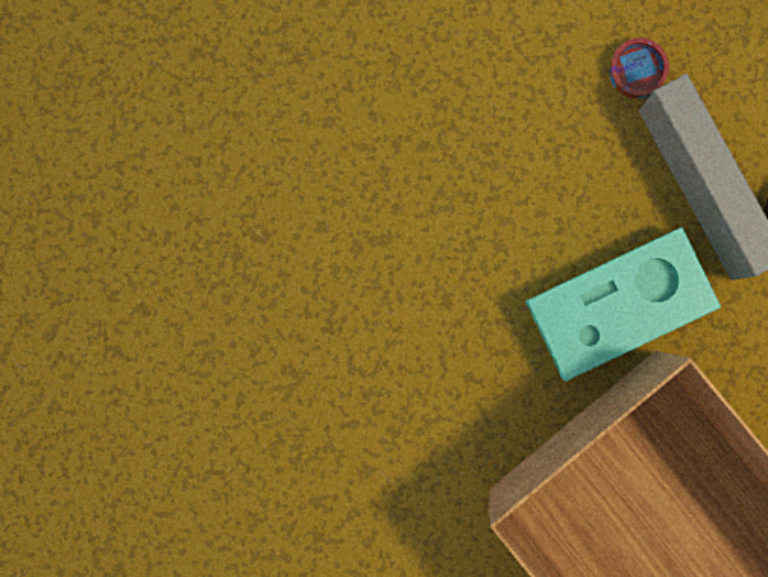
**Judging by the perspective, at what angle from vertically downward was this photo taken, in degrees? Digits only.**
5

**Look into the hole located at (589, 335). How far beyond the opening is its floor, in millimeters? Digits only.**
8

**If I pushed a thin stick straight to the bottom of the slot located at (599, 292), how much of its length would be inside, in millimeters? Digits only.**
7

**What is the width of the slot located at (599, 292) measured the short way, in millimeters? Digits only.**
7

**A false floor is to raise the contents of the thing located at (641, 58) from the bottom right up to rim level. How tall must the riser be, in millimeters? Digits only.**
11

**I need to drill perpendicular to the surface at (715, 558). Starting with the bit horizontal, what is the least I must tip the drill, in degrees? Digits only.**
90

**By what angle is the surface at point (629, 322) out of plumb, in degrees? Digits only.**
90

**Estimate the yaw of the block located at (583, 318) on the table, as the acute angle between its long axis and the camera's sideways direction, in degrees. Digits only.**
25

